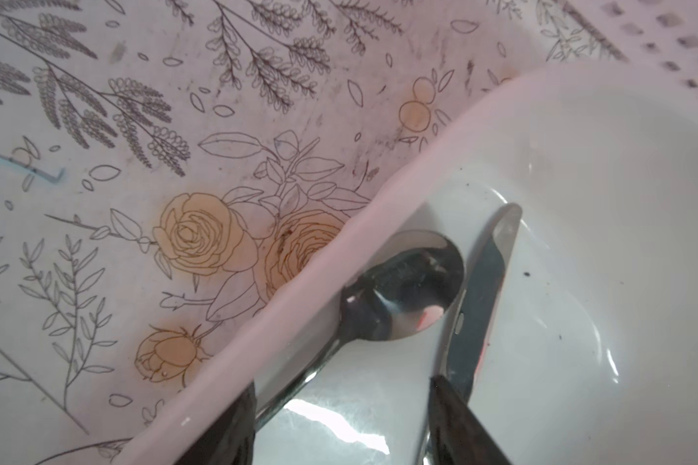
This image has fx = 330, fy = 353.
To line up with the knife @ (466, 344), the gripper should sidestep right.
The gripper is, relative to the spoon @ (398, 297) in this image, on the left.
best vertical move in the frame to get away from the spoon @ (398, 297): down
